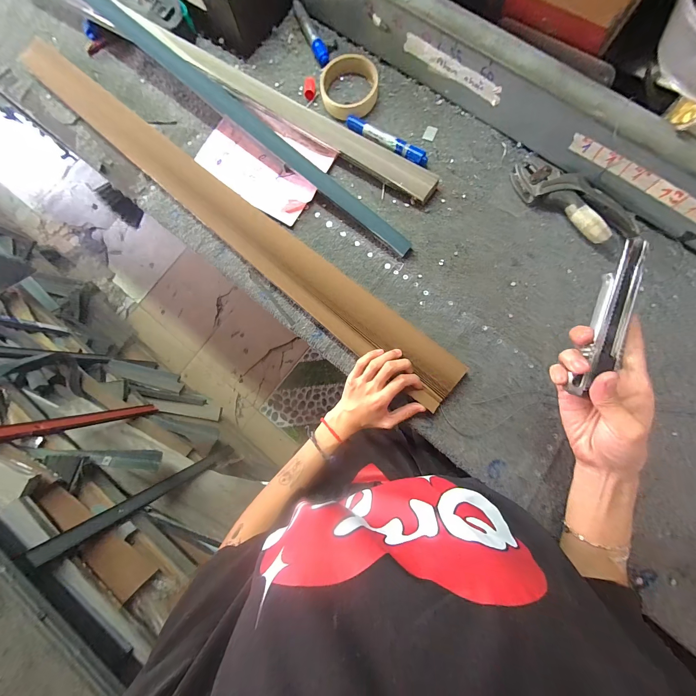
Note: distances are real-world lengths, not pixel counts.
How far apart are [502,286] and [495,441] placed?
21.3 centimetres

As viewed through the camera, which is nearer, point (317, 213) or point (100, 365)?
point (317, 213)

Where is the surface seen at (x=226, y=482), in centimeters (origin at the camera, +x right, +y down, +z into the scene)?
(-33.9, 37.5, 81.8)

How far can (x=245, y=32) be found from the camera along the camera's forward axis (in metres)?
0.447

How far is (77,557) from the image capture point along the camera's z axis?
44.6 cm

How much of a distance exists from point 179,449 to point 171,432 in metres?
0.058

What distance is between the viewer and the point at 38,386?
2.478ft

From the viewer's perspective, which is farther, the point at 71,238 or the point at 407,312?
the point at 71,238

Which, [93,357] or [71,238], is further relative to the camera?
[71,238]

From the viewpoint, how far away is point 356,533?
223 millimetres

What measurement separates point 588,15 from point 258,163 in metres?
0.454

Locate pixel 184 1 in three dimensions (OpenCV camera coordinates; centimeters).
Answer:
(-25.0, -53.0, 44.9)

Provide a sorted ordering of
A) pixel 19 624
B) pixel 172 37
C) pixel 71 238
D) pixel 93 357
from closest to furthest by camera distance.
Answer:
1. pixel 19 624
2. pixel 172 37
3. pixel 93 357
4. pixel 71 238

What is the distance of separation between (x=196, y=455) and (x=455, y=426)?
2.678 ft

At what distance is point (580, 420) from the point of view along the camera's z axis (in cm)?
27.7

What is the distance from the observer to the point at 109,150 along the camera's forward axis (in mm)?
483

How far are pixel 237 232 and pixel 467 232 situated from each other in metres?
0.336

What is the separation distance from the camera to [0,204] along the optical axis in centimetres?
157.2

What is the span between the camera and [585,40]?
1.200 ft

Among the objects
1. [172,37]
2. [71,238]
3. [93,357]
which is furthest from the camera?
[71,238]

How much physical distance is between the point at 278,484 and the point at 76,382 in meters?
0.809

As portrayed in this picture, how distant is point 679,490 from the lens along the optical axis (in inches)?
14.54

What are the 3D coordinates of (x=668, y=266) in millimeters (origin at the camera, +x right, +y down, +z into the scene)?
(425, -108, 390)
